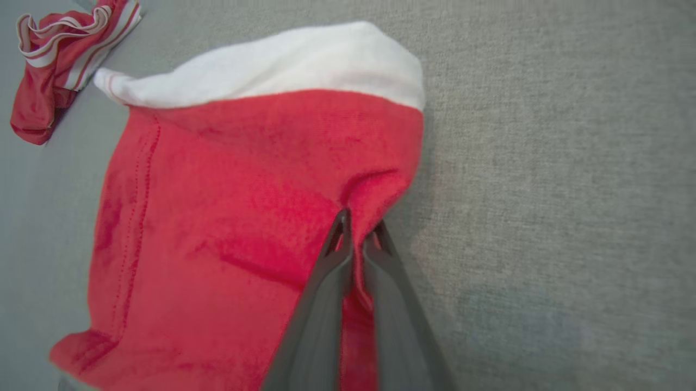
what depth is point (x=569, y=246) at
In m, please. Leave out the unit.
0.096
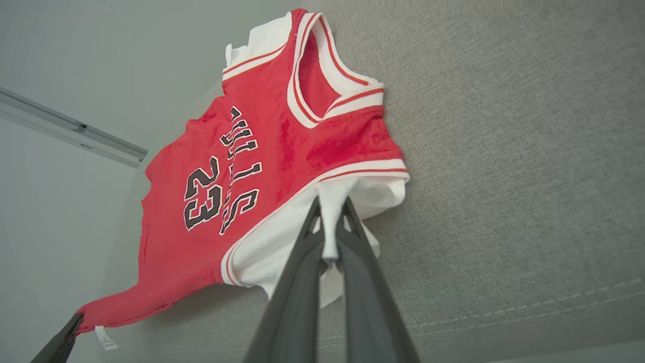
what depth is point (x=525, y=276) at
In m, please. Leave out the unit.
0.133
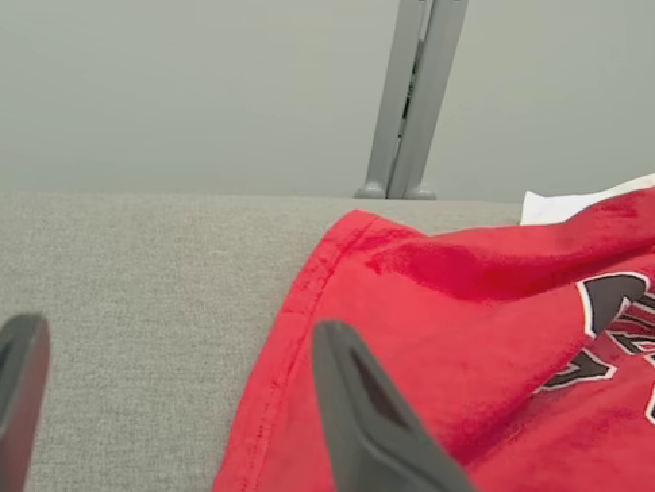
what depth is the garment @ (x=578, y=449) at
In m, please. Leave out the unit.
0.291
